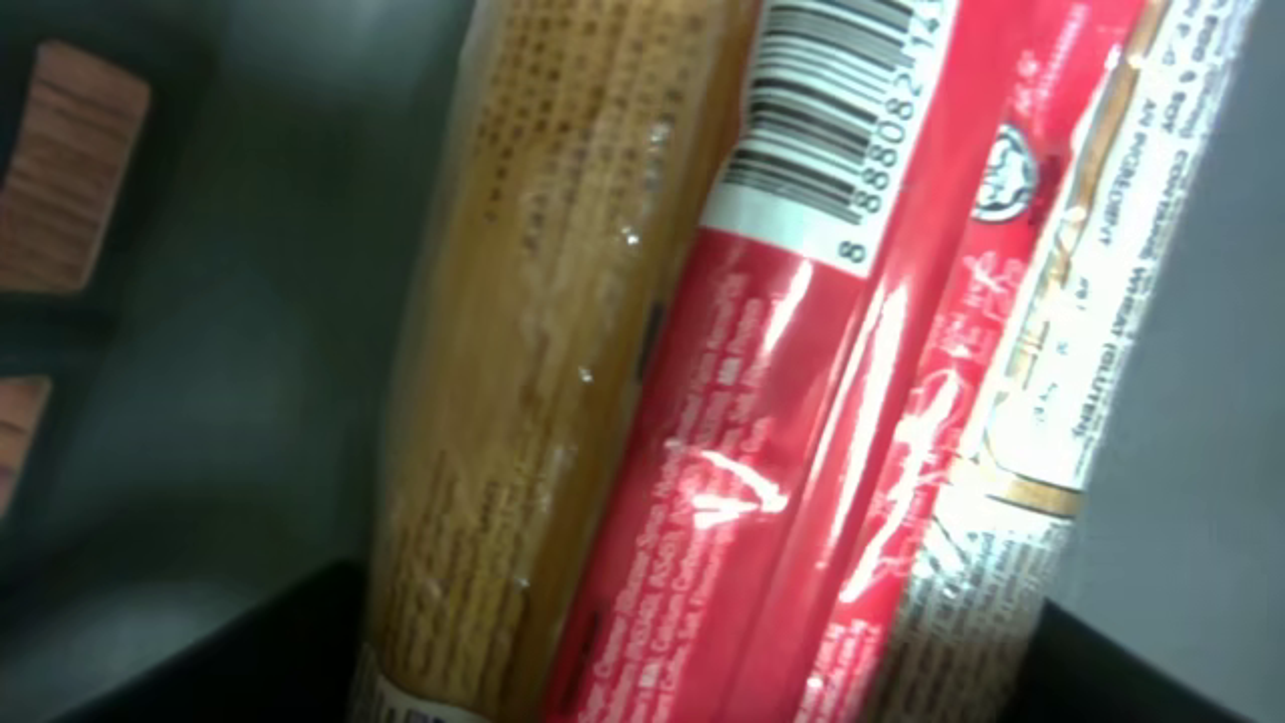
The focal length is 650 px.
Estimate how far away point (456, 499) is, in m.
0.060
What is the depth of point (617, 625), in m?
0.057
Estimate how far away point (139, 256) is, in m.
0.085
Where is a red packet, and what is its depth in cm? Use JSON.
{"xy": [880, 73], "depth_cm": 5.5}
